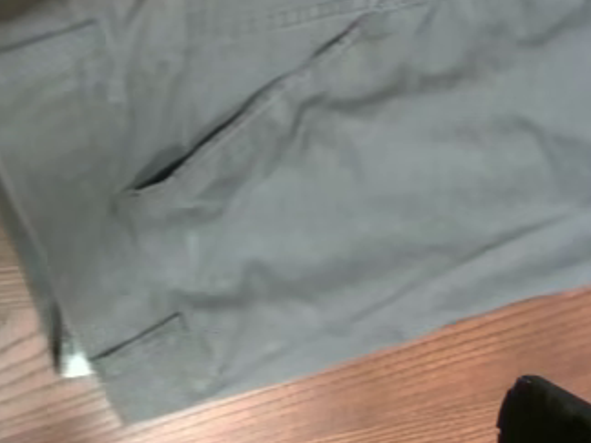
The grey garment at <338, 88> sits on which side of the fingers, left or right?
right
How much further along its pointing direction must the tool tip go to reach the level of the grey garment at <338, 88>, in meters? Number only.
0.234
